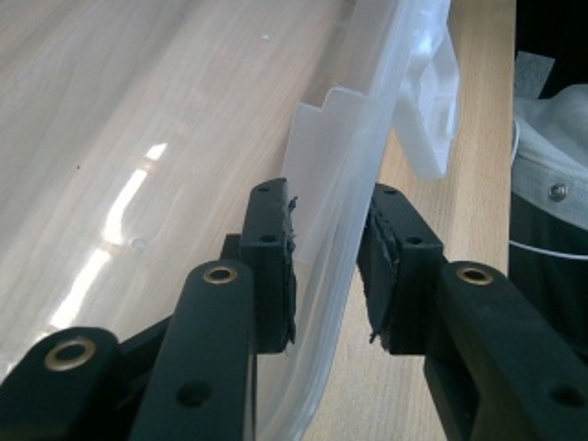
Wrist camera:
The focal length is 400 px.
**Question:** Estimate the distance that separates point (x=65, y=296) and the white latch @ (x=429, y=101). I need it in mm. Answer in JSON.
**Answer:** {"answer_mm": 161}

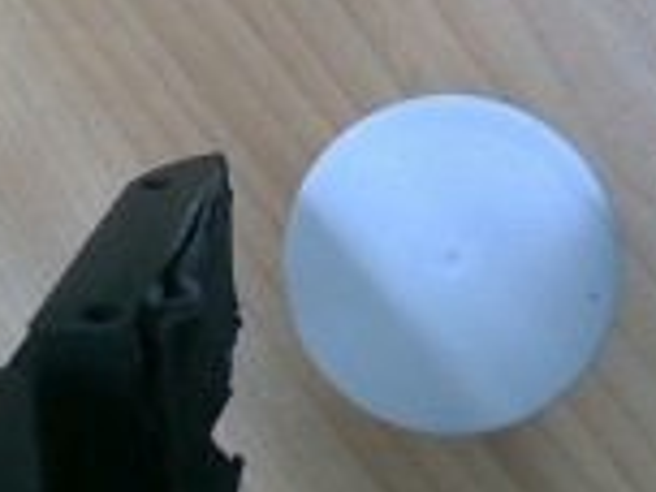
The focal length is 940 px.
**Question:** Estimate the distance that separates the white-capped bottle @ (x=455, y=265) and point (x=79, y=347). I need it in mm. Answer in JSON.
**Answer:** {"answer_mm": 49}

